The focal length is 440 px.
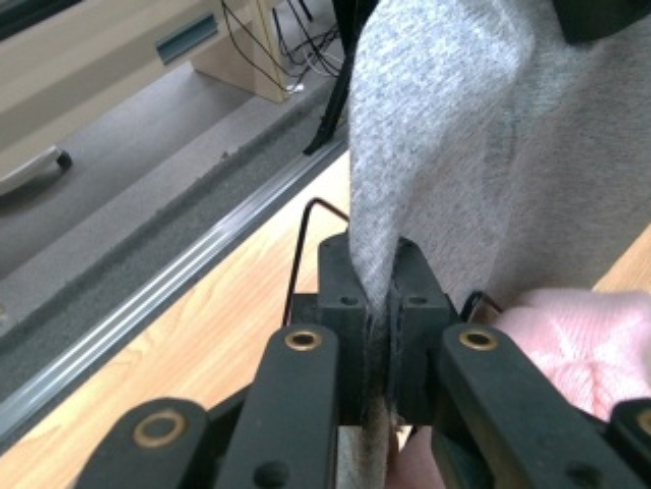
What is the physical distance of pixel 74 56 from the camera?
1.082 m

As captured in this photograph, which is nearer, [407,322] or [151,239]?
[407,322]

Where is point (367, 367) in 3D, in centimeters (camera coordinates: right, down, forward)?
(0.8, 2.4, 8.6)

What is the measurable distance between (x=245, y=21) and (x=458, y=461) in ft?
5.143

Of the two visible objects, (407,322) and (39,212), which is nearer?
(407,322)

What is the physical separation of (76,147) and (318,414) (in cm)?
191.3

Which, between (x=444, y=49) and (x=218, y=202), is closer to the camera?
(x=444, y=49)

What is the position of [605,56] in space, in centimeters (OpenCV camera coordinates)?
(8.8, -5.9, 13.8)

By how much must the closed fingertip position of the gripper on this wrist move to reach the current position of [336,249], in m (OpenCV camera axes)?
(-0.006, -0.006, -0.008)

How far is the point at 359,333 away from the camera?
8.1 centimetres

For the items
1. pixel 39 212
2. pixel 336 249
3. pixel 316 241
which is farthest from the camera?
pixel 39 212

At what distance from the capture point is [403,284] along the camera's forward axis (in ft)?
0.288

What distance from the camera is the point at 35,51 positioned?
1.019 metres

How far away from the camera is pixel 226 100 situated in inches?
67.39

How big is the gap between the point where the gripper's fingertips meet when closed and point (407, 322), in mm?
35

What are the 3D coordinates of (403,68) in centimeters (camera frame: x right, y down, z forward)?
(1.5, -3.4, 8.4)

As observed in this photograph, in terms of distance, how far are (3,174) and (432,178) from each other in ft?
4.269

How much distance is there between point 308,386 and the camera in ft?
0.202

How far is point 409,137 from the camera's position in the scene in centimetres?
8.4

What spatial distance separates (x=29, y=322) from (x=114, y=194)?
0.481 m

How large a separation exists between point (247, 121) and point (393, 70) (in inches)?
62.96

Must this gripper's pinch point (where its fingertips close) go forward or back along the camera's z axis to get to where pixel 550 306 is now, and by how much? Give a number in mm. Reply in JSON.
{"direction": "forward", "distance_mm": 43}

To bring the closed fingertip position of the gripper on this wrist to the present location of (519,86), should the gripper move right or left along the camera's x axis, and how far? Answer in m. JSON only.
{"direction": "right", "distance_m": 0.043}

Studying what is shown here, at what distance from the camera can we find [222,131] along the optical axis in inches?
62.48

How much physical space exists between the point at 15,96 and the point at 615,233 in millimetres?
1253

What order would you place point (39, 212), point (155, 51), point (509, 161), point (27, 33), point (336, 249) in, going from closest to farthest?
1. point (336, 249)
2. point (509, 161)
3. point (27, 33)
4. point (155, 51)
5. point (39, 212)

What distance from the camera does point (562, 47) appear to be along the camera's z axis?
11.8 cm
